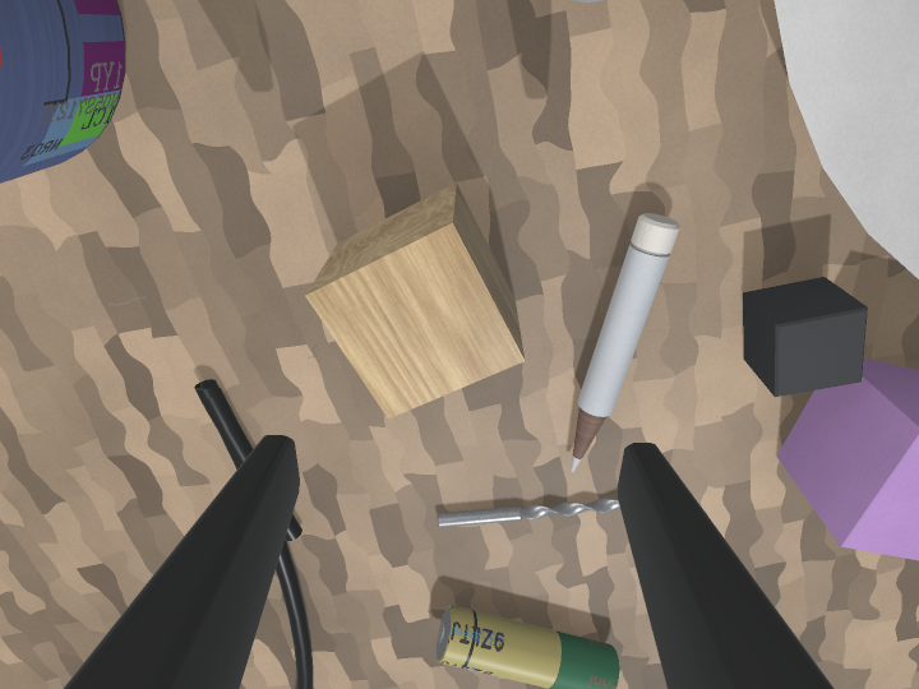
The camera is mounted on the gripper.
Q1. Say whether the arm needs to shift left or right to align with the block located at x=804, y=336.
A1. Right.

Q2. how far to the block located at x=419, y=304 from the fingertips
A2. 4.3cm.

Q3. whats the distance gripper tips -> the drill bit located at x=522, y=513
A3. 11.0cm.

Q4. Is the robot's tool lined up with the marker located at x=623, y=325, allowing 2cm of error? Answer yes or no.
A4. No.

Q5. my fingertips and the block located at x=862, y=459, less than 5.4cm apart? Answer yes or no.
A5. No.

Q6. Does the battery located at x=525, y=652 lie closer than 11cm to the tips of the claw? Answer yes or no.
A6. No.

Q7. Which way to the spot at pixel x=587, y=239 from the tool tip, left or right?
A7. Right.

